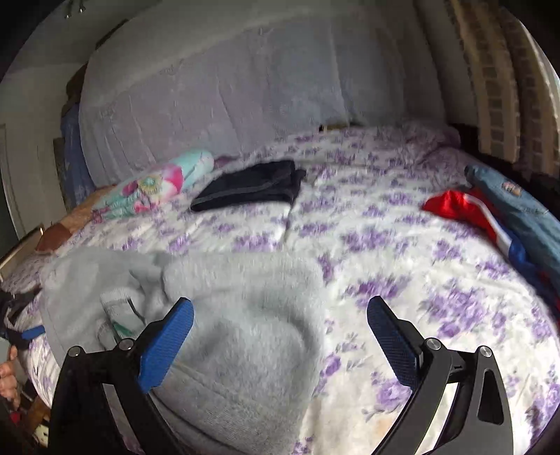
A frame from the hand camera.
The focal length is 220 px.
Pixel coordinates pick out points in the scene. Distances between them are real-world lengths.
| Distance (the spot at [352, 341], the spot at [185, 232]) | 367 mm. |
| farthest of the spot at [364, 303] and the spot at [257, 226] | The spot at [257, 226]. |
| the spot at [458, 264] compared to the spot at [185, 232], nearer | The spot at [458, 264]. |
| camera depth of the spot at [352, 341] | 150 mm. |
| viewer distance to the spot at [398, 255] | 224 mm. |
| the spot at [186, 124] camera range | 807 mm. |
